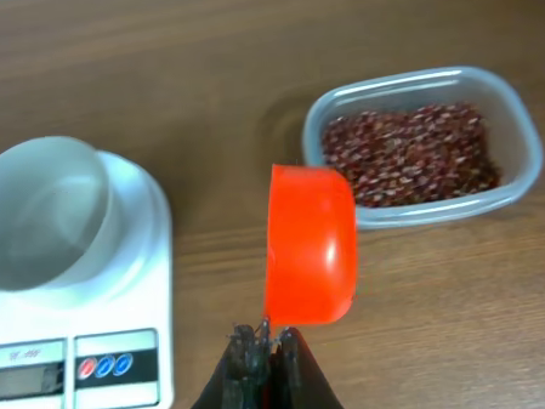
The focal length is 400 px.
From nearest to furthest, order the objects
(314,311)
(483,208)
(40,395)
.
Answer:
(314,311)
(483,208)
(40,395)

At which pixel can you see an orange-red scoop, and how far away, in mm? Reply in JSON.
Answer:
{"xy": [311, 242], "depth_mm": 92}

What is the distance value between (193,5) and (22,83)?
220 millimetres

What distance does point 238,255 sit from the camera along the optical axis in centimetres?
34.3

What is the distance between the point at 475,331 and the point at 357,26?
332mm

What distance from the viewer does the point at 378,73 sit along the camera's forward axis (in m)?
0.41

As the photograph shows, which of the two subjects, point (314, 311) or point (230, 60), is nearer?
point (314, 311)

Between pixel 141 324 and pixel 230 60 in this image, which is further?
pixel 230 60

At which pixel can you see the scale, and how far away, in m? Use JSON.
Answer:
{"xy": [73, 350], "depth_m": 0.305}

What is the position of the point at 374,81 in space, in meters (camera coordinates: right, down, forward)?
(0.080, -0.096, 0.308)

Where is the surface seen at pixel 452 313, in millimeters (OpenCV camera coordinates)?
(140, 85, 306)

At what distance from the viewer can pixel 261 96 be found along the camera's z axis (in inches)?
16.13

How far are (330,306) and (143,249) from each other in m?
0.25

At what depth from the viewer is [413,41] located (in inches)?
16.51

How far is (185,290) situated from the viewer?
0.34 metres

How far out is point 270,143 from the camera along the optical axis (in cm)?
38.5

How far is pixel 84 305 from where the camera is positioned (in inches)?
11.92

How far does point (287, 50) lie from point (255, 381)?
415 mm

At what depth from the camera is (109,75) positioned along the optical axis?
443 mm
